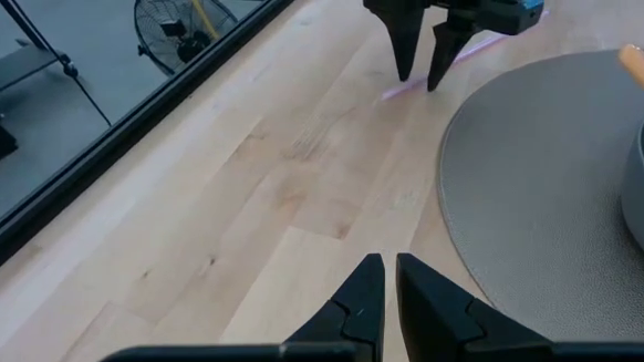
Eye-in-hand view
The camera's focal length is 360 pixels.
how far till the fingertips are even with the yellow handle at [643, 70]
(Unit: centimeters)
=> 14.6 cm
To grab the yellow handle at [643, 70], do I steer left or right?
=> Right
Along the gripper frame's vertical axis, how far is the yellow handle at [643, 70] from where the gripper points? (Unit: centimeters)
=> Up 5.8 cm
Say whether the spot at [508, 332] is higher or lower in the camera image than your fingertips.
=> Lower
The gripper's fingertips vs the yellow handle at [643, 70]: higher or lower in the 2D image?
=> Lower
